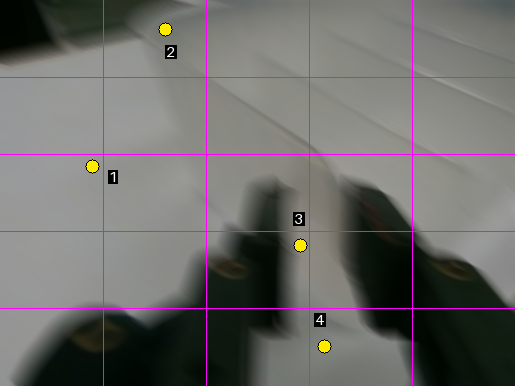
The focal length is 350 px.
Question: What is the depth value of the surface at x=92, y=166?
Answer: about 0.227 m

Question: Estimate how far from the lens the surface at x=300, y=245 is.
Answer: about 0.127 m

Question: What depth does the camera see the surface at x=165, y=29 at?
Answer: about 0.173 m

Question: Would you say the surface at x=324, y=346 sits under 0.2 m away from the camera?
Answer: yes

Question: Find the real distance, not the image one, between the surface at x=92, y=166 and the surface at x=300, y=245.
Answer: about 0.159 m

